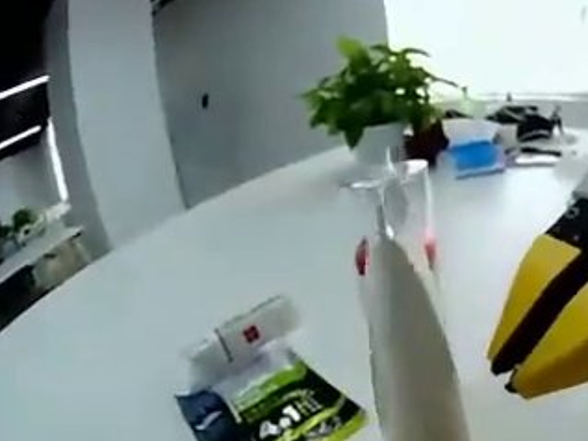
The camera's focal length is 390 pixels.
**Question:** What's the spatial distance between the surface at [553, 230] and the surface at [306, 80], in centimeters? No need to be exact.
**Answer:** about 275 cm

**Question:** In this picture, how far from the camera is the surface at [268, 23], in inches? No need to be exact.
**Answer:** about 107 in

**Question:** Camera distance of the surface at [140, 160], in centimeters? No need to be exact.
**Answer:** about 270 cm

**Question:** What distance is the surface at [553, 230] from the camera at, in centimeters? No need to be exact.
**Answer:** about 11 cm

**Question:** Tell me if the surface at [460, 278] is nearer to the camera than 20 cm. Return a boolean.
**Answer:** false

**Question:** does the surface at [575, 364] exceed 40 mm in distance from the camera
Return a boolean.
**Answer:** true

